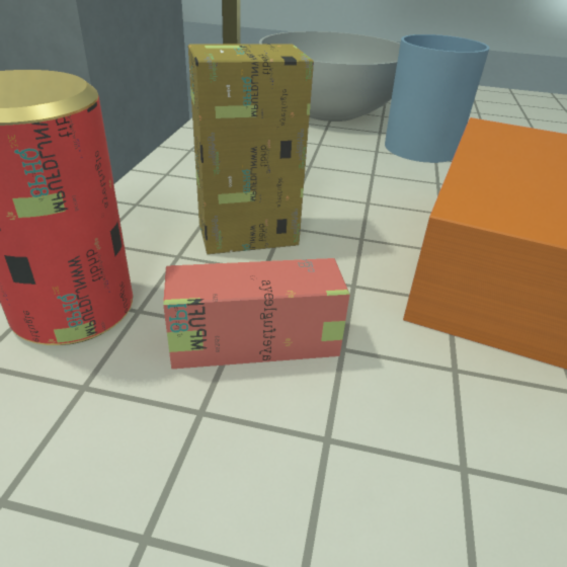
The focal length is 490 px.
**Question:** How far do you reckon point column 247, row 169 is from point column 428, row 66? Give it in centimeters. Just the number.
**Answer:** 23

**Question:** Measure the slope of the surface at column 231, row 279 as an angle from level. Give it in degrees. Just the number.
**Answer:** 0

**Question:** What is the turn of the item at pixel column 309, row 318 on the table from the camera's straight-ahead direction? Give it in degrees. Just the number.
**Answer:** 79

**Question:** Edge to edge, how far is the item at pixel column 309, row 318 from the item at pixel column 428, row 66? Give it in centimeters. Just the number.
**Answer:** 26

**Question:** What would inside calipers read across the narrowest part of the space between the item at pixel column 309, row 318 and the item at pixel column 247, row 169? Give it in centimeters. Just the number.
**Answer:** 7

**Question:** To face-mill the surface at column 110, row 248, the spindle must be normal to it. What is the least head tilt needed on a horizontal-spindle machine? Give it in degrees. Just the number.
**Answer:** 0

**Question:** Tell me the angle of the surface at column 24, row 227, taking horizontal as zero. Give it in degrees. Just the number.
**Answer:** 90

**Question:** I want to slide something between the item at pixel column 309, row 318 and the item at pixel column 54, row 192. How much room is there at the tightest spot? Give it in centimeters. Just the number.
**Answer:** 3

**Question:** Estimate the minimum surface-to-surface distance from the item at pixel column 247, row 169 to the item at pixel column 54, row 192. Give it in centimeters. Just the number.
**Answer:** 6

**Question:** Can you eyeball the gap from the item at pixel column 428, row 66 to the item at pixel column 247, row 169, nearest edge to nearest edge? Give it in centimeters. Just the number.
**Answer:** 18

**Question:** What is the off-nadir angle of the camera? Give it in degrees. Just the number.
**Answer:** 53

